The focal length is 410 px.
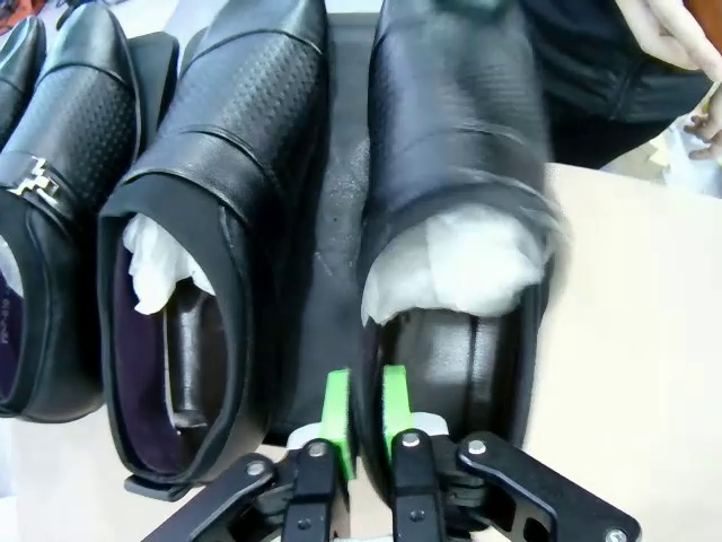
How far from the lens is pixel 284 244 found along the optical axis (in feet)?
0.568

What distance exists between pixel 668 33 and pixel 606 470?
1.000 ft

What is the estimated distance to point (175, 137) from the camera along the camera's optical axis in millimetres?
140

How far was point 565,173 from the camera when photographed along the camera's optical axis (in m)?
0.301

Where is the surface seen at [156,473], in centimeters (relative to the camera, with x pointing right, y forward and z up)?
(-7.9, 13.1, -7.5)

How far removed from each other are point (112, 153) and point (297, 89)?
4.43 inches

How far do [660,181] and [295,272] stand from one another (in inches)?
49.35

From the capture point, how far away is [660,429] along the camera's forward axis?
251mm

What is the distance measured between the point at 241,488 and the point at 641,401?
0.305 m

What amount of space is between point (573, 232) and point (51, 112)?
14.41 inches

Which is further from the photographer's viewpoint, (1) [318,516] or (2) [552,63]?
(2) [552,63]

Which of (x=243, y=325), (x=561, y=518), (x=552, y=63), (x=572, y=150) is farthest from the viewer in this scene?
(x=572, y=150)

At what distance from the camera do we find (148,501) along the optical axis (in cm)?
27.3

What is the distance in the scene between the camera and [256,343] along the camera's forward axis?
14.5 centimetres

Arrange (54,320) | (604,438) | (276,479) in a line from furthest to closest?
(604,438) → (54,320) → (276,479)

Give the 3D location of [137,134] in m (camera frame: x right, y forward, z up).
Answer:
(-0.134, 0.208, 0.085)

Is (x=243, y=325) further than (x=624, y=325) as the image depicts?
No

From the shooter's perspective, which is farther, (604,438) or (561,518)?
(604,438)

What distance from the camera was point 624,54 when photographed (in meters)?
0.312

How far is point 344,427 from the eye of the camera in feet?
0.365

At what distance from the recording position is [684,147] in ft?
3.480

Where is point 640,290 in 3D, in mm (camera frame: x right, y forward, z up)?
(223, 277, -10)

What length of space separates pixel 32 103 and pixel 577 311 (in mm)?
401
